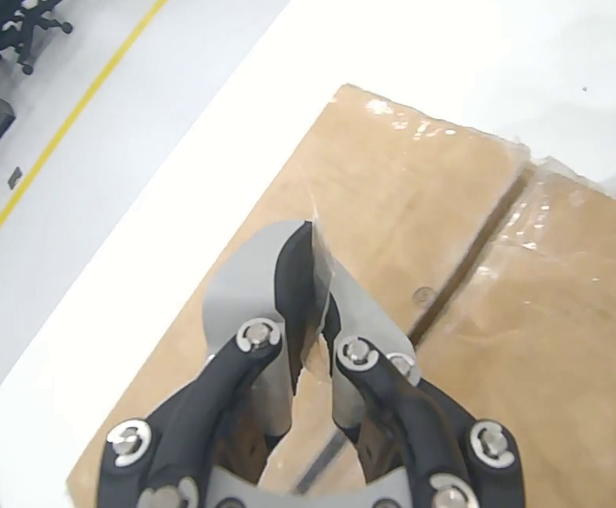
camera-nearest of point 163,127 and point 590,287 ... Point 590,287
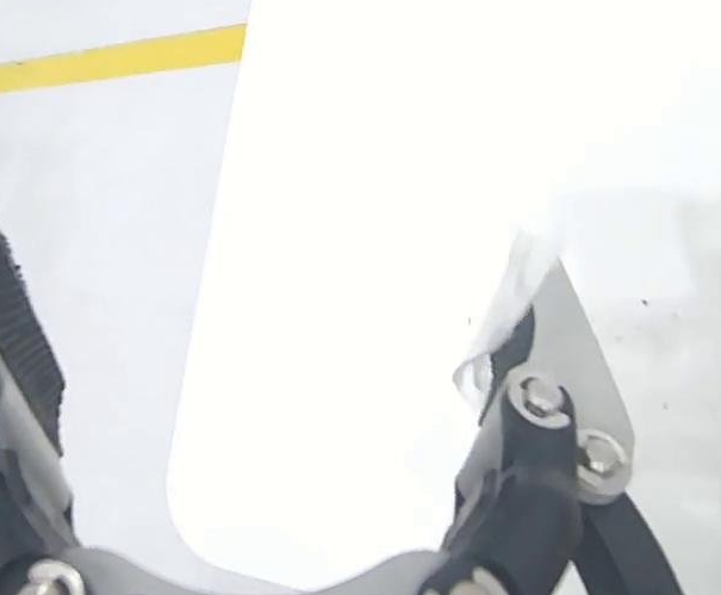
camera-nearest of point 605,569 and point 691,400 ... Point 605,569
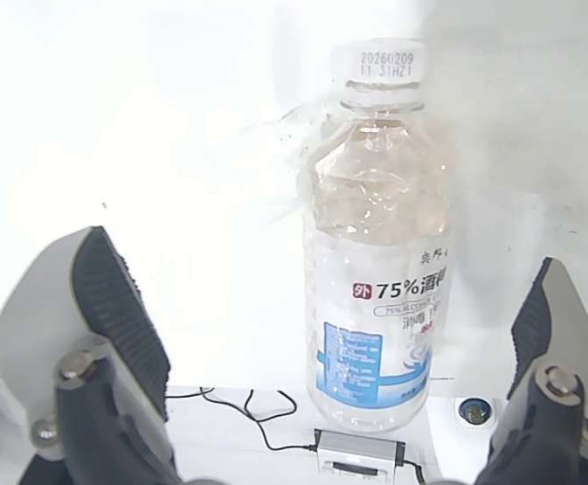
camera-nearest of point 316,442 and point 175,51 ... Point 175,51
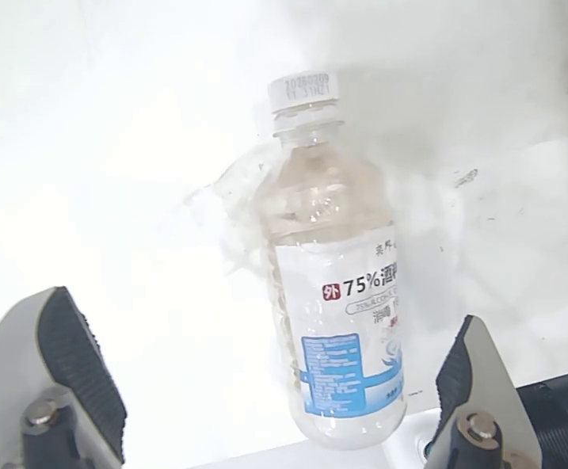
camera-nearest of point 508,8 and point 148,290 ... Point 508,8
